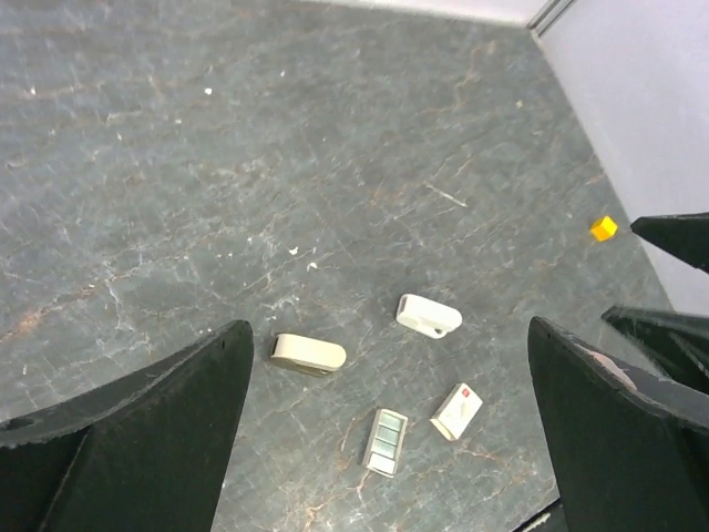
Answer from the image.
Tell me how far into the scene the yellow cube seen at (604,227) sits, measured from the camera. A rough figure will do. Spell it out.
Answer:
twenty-eight inches
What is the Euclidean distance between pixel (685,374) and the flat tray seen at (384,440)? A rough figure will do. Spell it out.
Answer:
eleven inches
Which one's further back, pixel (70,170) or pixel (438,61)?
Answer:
pixel (438,61)
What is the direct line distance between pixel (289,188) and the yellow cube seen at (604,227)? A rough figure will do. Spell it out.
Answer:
nineteen inches
